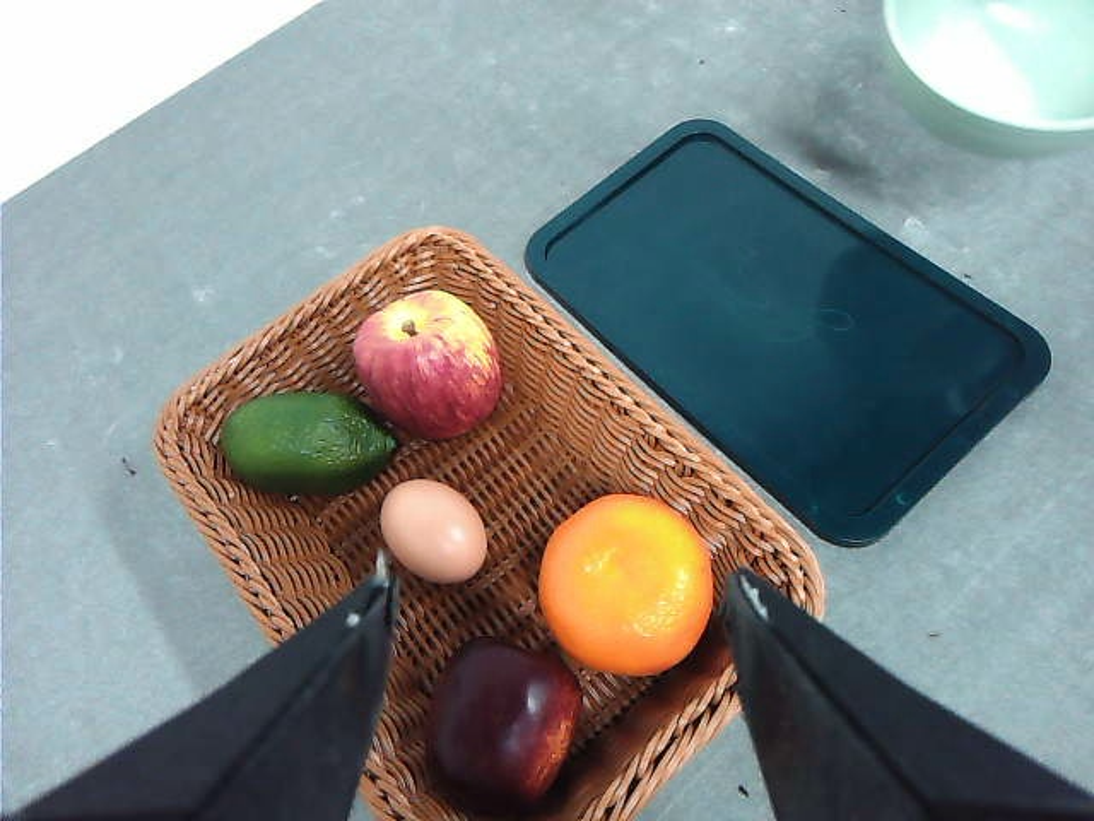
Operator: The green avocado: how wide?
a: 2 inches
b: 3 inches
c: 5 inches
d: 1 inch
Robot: a
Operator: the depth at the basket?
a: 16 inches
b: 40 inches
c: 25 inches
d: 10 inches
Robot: a
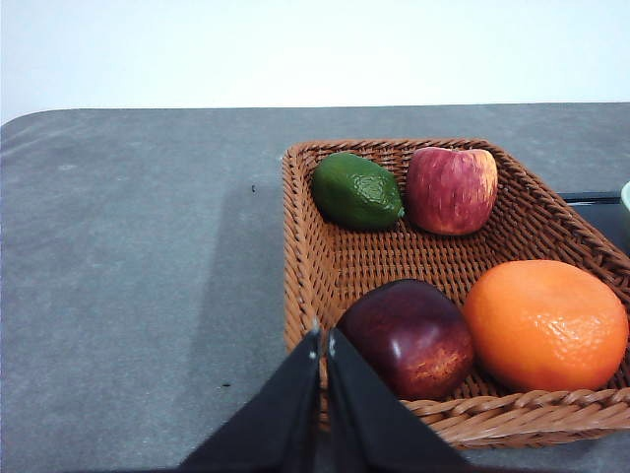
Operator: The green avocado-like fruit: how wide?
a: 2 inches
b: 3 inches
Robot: b
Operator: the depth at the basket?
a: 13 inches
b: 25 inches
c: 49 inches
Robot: a
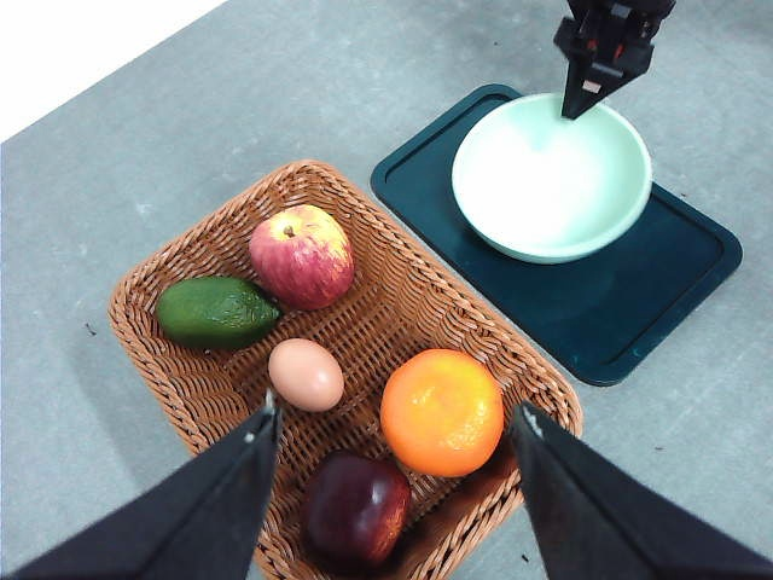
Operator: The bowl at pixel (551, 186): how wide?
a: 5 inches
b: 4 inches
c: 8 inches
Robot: a
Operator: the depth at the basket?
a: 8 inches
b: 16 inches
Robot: b
